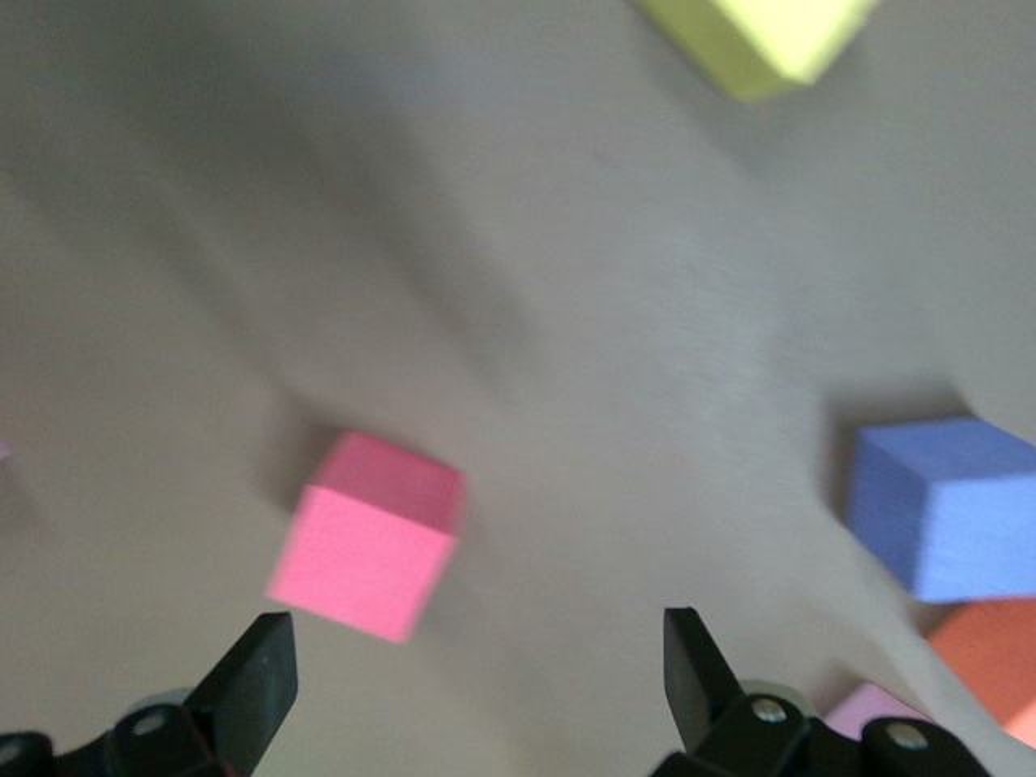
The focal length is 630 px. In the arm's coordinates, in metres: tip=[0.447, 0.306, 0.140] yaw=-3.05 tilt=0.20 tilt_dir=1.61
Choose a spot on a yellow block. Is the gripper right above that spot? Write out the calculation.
Yellow block: pixel (761, 47)
Where the gripper would land: (499, 420)
Error right in the image ≈ 0.089 m
Error up in the image ≈ 0.149 m
Image right, in the arm's axes = (cos(yaw), sin(yaw)) = (cos(-3.05), sin(-3.05)) = (-0.996, -0.091)
Image up, in the arm's axes = (-sin(yaw), cos(yaw)) = (0.091, -0.996)
Move = error right × image right + error up × image up = 0.089 × (-0.996, -0.091) + 0.149 × (0.091, -0.996) = (-0.075, -0.157) m
Target = tip + move = (0.447, 0.306) + (-0.075, -0.157) = (0.372, 0.149) m
Distance to move = √((-0.075)² + (-0.157)²) = 0.174 m
Lined up (within 0.02 m)? 0.174 ≥ 0.02, so no
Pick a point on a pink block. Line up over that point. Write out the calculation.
Pink block: pixel (379, 513)
Where the gripper would land: (499, 420)
Error right in the image ≈ -0.047 m
Error up in the image ≈ -0.018 m
Image right, in the arm's axes = (cos(yaw), sin(yaw)) = (cos(-3.05), sin(-3.05)) = (-0.996, -0.091)
Image up, in the arm's axes = (-sin(yaw), cos(yaw)) = (0.091, -0.996)
Move = error right × image right + error up × image up = -0.047 × (-0.996, -0.091) + (-0.018) × (0.091, -0.996) = (0.045, 0.022) m
Target = tip + move = (0.447, 0.306) + (0.045, 0.022) = (0.492, 0.328) m
Distance to move = √(0.045² + 0.022²) = 0.050 m
Lined up already (within 0.02 m)? 0.050 ≥ 0.02, so no
